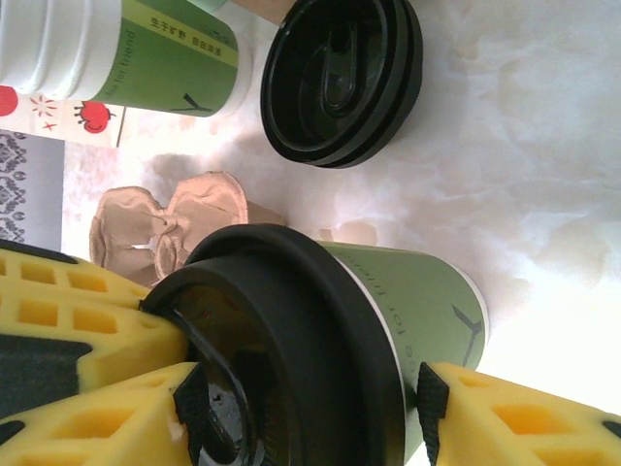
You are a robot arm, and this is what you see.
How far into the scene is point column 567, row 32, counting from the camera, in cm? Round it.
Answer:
About 14 centimeters.
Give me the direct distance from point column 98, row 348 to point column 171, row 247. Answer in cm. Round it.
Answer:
Straight line: 19 centimeters.
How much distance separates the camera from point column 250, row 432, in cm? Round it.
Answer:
9 centimeters.
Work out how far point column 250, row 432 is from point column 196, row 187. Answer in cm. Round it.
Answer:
Best guess: 17 centimeters.
